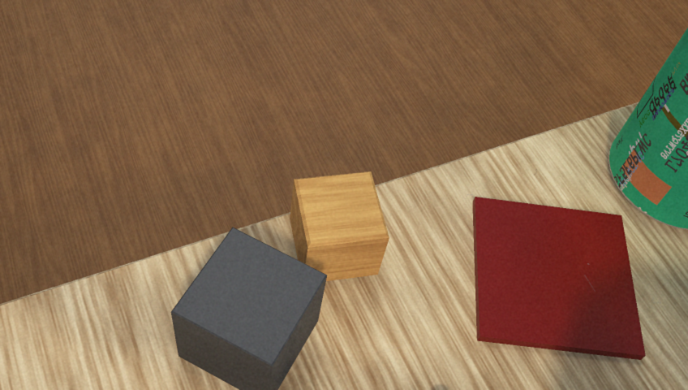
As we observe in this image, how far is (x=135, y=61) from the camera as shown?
154.2 centimetres

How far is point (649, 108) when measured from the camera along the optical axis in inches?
13.16

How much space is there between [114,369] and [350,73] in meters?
1.35

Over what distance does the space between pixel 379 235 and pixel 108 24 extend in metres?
1.44

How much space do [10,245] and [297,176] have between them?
0.52 metres

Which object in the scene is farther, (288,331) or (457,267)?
(457,267)

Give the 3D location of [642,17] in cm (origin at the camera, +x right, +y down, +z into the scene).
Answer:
(72.4, -43.1, 181.0)

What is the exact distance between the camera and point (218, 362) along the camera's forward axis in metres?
0.28

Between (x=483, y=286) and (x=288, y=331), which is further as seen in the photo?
(x=483, y=286)

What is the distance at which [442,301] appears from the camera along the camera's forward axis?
321 millimetres

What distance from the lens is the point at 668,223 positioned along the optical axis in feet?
1.16

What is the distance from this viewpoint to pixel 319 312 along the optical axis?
11.84 inches

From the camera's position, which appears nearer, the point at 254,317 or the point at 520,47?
the point at 254,317

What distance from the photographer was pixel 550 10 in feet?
5.86

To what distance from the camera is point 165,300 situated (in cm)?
30.7

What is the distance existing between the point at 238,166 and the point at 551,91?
708mm

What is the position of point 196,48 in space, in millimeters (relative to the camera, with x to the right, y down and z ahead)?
(-313, -311, 1582)
